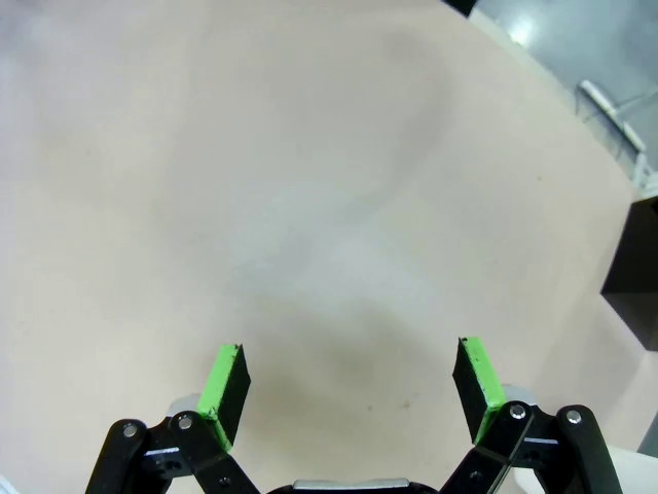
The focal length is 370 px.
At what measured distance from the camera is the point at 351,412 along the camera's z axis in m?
0.245

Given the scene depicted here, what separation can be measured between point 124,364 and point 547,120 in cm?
40.3

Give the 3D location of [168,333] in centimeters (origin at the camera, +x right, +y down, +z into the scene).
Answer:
(-11.0, 5.4, 23.6)

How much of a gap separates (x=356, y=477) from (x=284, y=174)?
8.84 inches

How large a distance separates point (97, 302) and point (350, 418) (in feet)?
0.650

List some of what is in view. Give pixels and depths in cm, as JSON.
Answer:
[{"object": "black box", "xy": [631, 268], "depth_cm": 25.4}]

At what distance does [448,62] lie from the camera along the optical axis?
281 millimetres

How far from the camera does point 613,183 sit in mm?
294

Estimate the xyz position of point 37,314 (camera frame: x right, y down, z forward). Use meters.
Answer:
(-0.225, 0.046, 0.224)

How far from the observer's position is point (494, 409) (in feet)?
0.309

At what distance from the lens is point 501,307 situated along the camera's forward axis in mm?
265

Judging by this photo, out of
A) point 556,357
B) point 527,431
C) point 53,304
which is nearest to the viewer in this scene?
point 527,431

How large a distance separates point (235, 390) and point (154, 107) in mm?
228

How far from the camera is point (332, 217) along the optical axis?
0.256 m

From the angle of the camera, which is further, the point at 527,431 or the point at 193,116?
the point at 193,116

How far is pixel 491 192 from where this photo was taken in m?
0.273

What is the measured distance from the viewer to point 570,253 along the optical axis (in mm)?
278

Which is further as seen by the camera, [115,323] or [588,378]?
[588,378]
